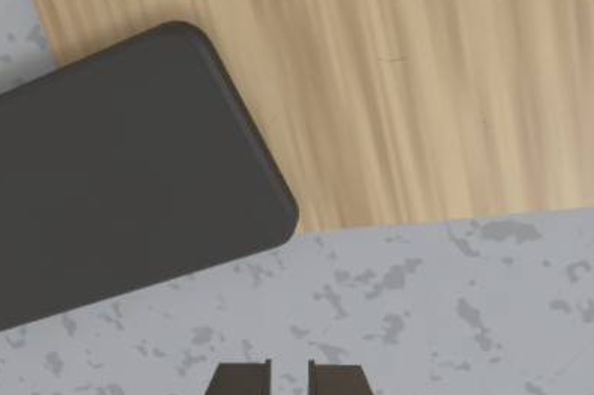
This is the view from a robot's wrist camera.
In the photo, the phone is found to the left of the gripper.
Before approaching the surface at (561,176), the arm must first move 2.9 inches right and 0.2 inches up.
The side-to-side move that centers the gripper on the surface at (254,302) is 0.5 inches left.
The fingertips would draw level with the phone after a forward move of 5.5 inches.
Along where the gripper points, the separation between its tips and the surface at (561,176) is 4.5 inches.
